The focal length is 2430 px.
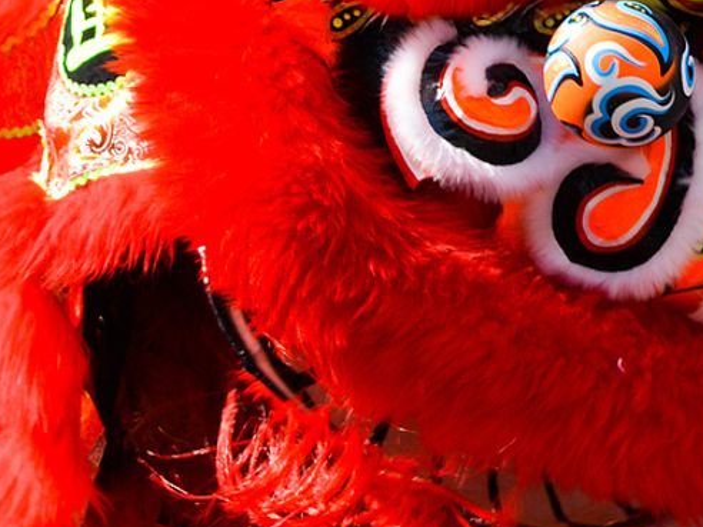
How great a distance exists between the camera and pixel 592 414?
2622mm

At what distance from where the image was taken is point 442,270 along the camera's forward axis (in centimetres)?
262

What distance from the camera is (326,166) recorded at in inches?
104

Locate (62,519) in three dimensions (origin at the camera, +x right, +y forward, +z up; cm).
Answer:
(-33, 280, -29)

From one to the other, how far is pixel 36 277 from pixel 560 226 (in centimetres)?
62

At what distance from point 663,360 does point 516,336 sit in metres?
0.17

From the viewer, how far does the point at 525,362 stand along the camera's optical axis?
262 cm

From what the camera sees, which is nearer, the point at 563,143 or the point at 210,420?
the point at 563,143

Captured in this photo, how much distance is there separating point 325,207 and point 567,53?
310 millimetres

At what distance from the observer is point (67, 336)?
2846mm

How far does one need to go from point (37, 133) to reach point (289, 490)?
625 mm

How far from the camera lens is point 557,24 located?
8.75 feet

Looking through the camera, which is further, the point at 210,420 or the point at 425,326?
the point at 210,420

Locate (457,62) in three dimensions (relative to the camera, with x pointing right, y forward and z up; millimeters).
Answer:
(115, 2621, 217)

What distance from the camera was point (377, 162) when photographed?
2.68 meters

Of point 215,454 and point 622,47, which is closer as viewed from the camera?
point 622,47

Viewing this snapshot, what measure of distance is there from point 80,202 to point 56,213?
5 cm

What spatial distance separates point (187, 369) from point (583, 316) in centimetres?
68

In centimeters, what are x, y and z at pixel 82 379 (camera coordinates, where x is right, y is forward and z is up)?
(-31, 286, -13)

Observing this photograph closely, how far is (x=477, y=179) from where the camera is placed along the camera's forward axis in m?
2.63

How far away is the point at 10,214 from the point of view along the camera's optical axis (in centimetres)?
287
